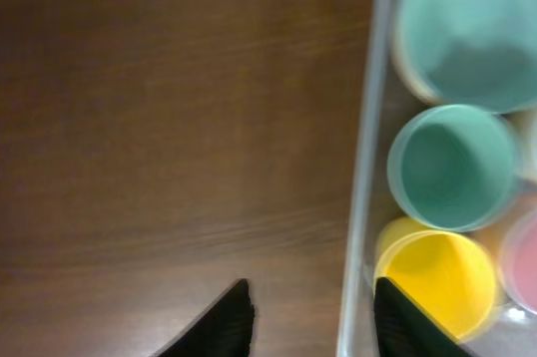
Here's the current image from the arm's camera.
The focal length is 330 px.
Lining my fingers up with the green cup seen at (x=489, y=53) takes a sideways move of 0.143 meters right.
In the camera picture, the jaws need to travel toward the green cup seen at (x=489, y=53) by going up.
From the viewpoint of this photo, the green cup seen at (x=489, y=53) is 0.266 meters away.
